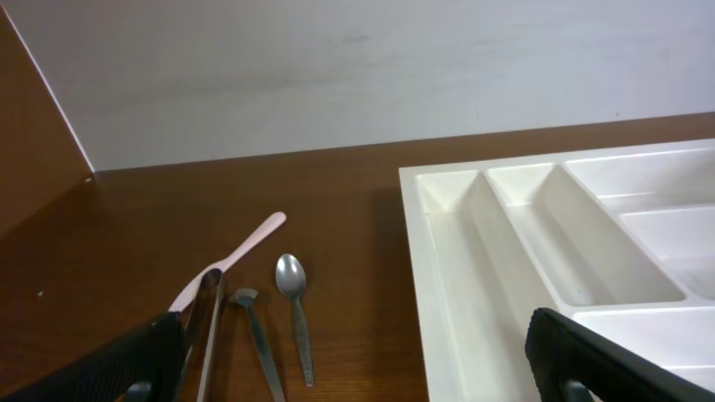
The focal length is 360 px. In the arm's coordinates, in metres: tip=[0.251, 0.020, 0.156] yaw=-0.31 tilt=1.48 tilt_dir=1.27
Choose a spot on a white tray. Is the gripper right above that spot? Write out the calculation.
White tray: at (572, 232)
Where the gripper would land: below the image
Gap right in the image ≈ 0.196 m
Gap up in the image ≈ 0.228 m
Image right, in the arm's axes = (cos(yaw), sin(yaw)) = (cos(-0.31), sin(-0.31)) = (0.952, -0.305)
Image up, in the arm's axes = (-sin(yaw), cos(yaw)) = (0.305, 0.952)
Move = gap right × image right + gap up × image up = 0.196 × (0.952, -0.305) + 0.228 × (0.305, 0.952) = (0.256, 0.157) m
Target = tip + move = (0.251, 0.020) + (0.256, 0.157) = (0.507, 0.177) m
Distance to move = √(0.256² + 0.157²) = 0.300 m
Lined up (within 0.02 m)? 0.300 ≥ 0.02, so no
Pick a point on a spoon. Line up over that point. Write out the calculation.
Spoon: at (288, 268)
Where the gripper would land: below the image
Gap right in the image ≈ -0.080 m
Gap up in the image ≈ 0.188 m
Image right, in the arm's axes = (cos(yaw), sin(yaw)) = (cos(-0.31), sin(-0.31)) = (0.952, -0.305)
Image up, in the arm's axes = (-sin(yaw), cos(yaw)) = (0.305, 0.952)
Move = gap right × image right + gap up × image up = -0.080 × (0.952, -0.305) + 0.188 × (0.305, 0.952) = (-0.019, 0.203) m
Target = tip + move = (0.251, 0.020) + (-0.019, 0.203) = (0.232, 0.223) m
Distance to move = √((-0.019)² + 0.203²) = 0.204 m
Already lined up (within 0.02 m)? 0.204 ≥ 0.02, so no
